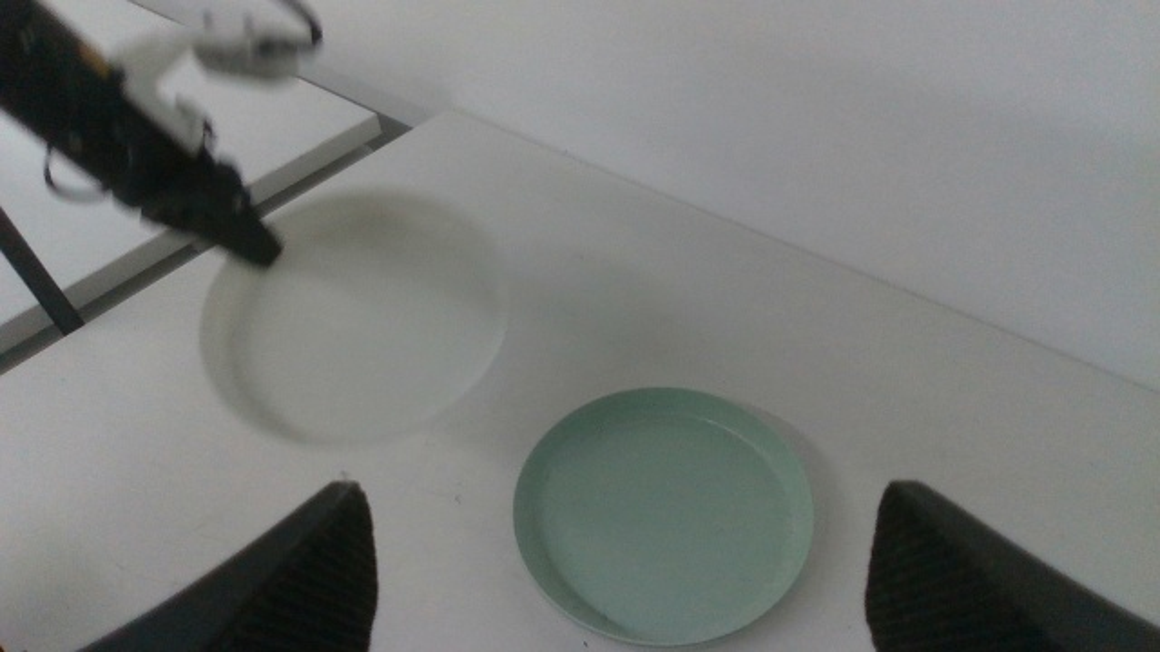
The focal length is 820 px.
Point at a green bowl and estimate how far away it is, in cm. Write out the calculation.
Position in the image: (662, 509)
Edge pixels: (515, 517), (812, 517)
Size in the image = 812 - 515 = 297 px
Physical size ≈ 18.6 cm
Distance from the camera = focal length * physical size / size in the image = 820 * 18.6 / 297 = 51.4 cm
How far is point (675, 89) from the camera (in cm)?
69.9
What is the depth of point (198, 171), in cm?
45.0
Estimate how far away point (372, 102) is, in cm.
97.3
